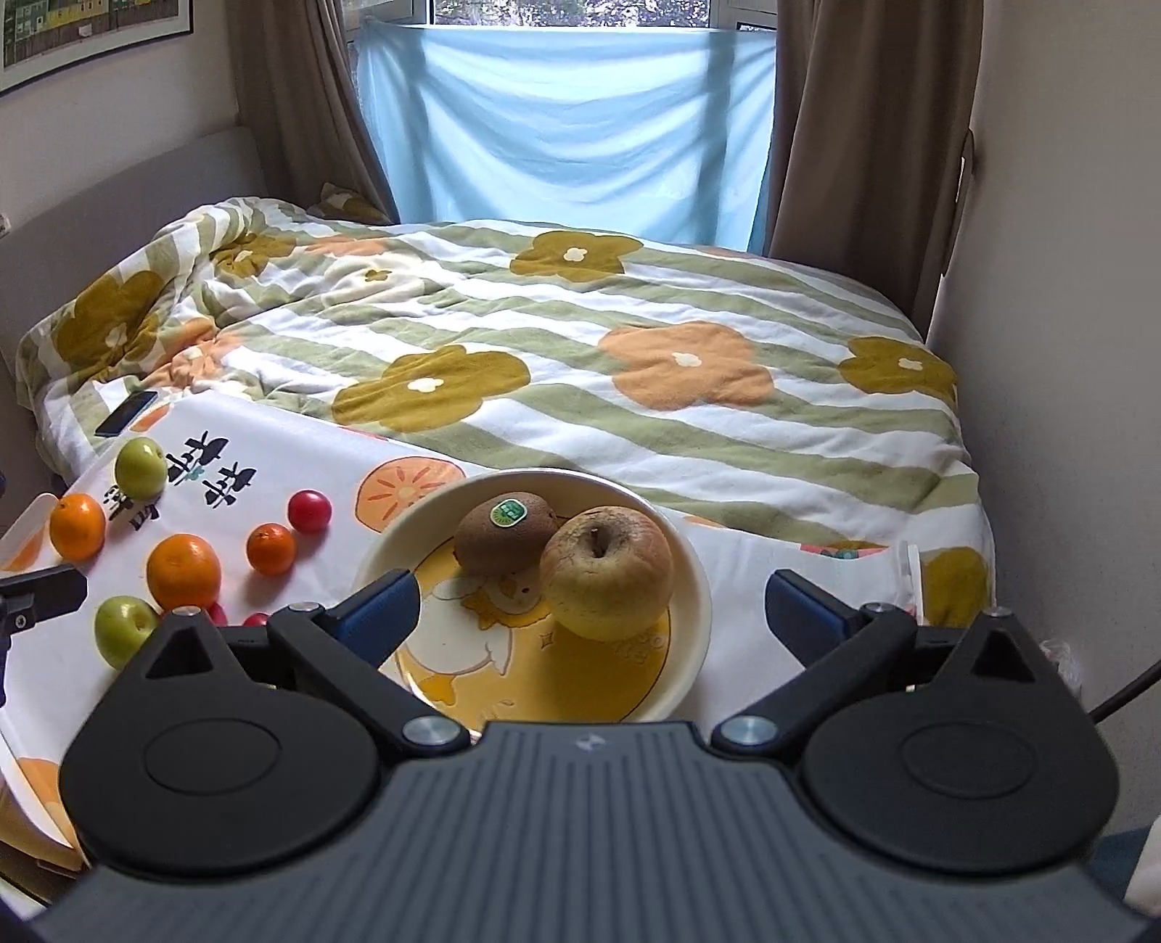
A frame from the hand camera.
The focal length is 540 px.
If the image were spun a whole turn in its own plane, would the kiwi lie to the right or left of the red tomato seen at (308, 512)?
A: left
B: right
B
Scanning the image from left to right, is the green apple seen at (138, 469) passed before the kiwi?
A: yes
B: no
A
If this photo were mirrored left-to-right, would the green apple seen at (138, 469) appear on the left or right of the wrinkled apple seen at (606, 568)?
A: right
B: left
A
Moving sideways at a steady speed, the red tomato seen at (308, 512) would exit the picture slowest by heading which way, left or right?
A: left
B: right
B
